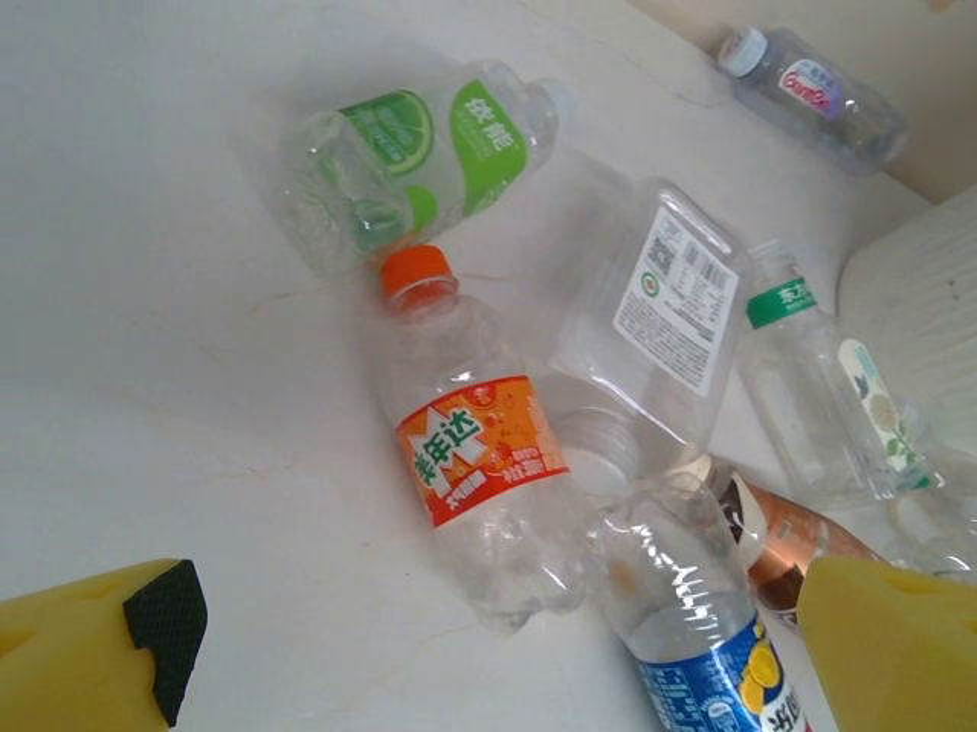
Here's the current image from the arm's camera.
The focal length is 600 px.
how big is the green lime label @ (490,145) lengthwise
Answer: Approx. 5 centimetres
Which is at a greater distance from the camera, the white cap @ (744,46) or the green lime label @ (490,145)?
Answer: The white cap
